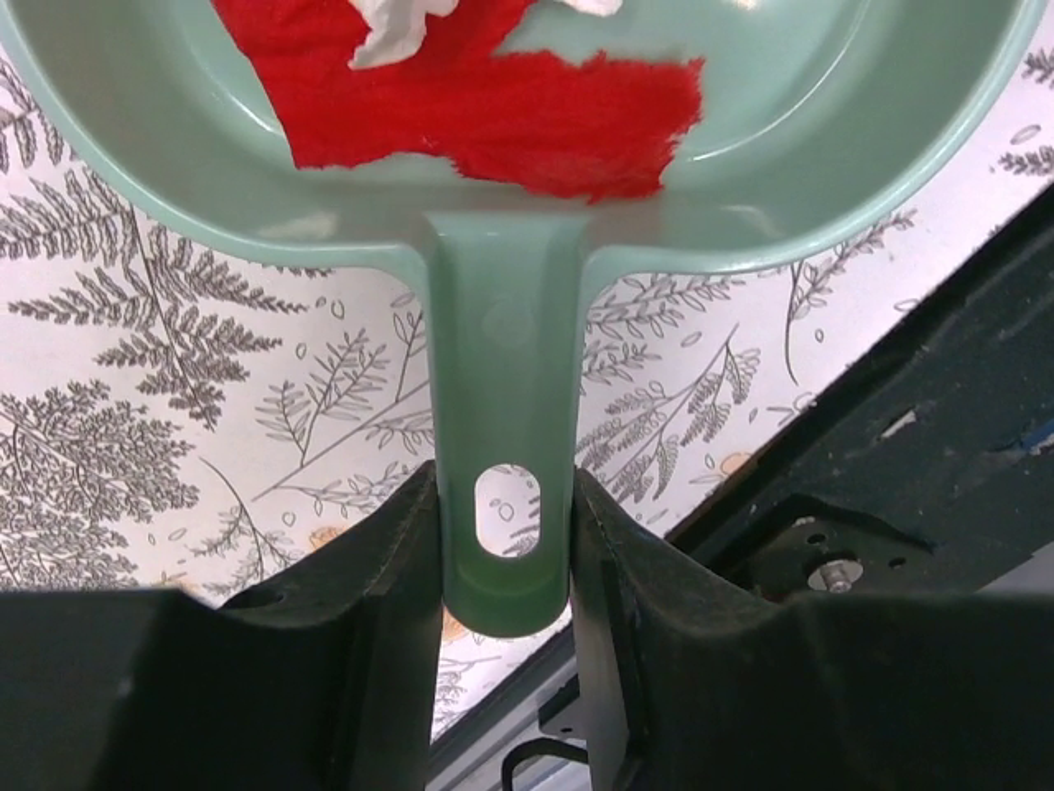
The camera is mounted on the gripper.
In the camera's view, which way would the handle need to slide to line up with the dustpan: left or right?
right
Suppose the dustpan and a cup placed at the exact middle of the image trade positions. Which way does the dustpan travel, right or left?
left
Suppose the image is rotated 180 degrees. Which of the handle or the dustpan would end up nearer the top edge?
the handle
